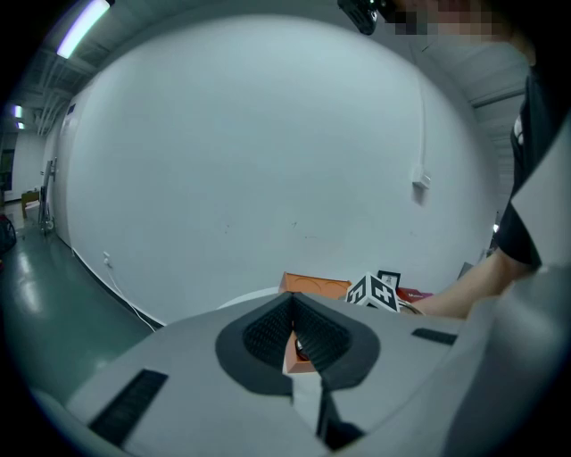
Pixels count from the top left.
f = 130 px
Q: Tell me which of pixel x=338, y=167 and the box near x=314, y=285 sits nearer to the lens.
A: box near x=314, y=285
Q: Can you tell how far pixel x=186, y=302 is from the camera? Give it in inches.
A: 21.6
Q: Give me the depth of pixel x=197, y=145. Give it in inches.
A: 16.5
